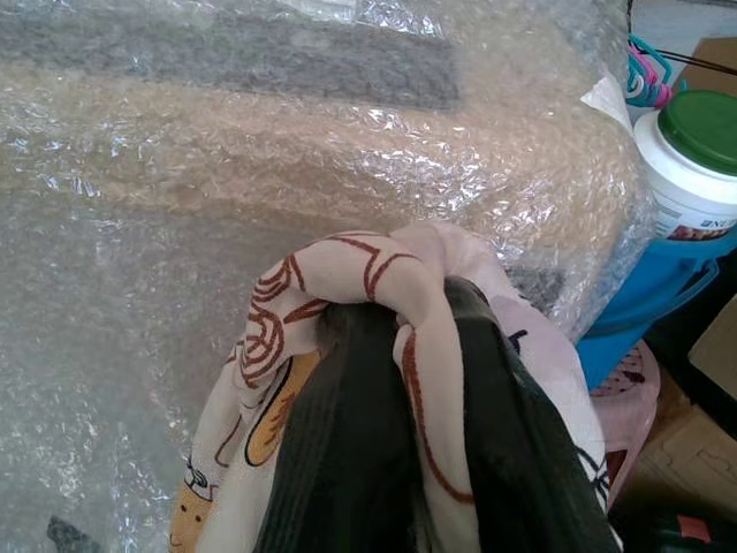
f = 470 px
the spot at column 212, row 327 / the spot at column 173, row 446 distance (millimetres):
85
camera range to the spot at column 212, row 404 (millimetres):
126
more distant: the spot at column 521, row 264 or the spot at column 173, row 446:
spot at column 173, row 446
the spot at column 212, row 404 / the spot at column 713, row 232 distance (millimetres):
519
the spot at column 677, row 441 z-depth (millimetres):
745
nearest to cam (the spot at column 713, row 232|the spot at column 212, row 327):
spot at column 212, row 327
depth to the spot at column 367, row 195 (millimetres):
204
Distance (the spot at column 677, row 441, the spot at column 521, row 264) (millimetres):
726
